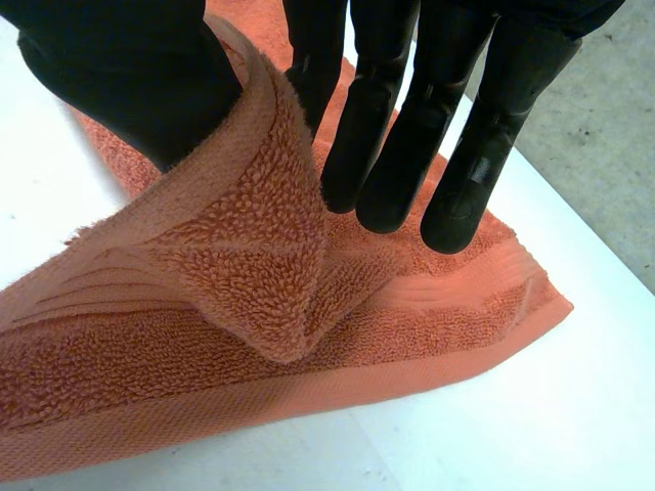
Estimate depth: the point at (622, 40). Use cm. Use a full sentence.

From where the picture was taken, the point at (622, 40) is about 50.0 centimetres away.

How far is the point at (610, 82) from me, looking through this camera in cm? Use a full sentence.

From where the picture was taken, the point at (610, 82) is about 51.7 centimetres away.

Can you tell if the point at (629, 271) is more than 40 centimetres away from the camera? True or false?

True

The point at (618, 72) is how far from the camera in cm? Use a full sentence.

The image puts the point at (618, 72) at a depth of 51.0 centimetres.

